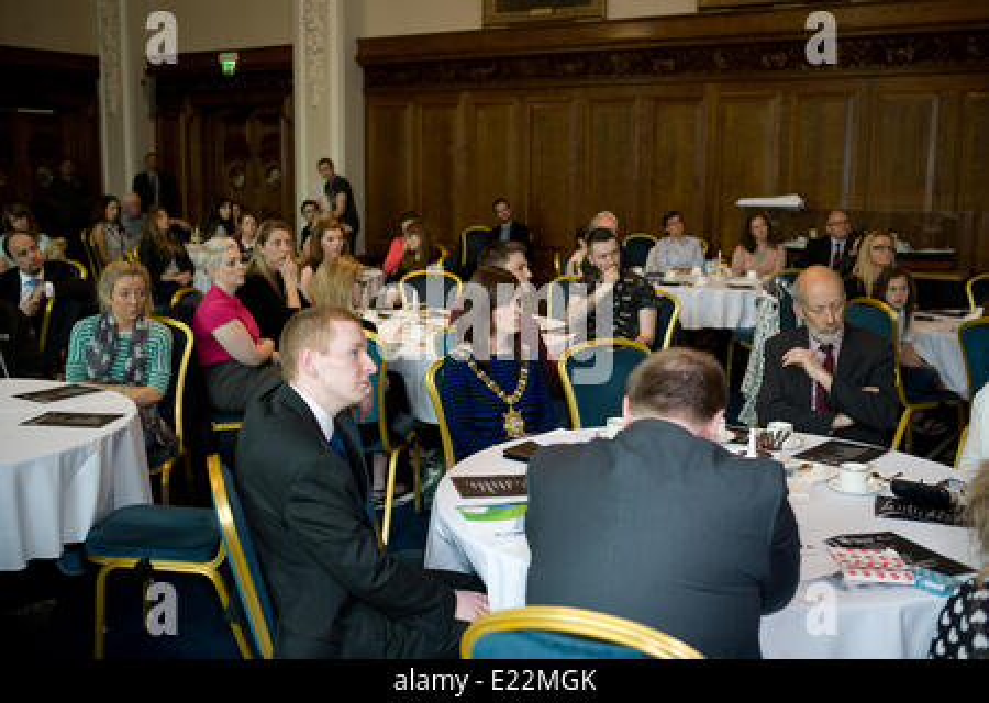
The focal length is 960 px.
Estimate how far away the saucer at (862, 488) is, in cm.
275.0
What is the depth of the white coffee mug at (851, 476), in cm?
271.3
